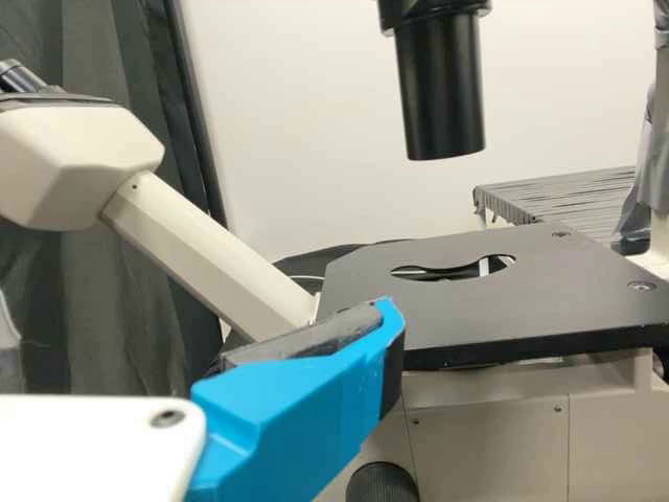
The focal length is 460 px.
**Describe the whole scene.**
A beige microscope with a flat black stage stands against a pale wall, with a black cylinder hanging above the stage and an angled eyepiece tube on the left. Dark fabric hangs on the left, and a dark-covered platform is behind on the right. A blue and white gripper part with dark padding fills the lower left foreground.

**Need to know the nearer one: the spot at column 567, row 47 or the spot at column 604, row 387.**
The spot at column 604, row 387.

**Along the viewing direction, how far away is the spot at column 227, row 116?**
92.7 centimetres.

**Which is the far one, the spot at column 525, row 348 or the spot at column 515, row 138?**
The spot at column 515, row 138.

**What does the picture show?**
A blue and white gripper is in front of a beige microscope with a flat black stage.

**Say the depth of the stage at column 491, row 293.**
26.1 centimetres.

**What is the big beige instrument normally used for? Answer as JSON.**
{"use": "viewing very small things magnified"}

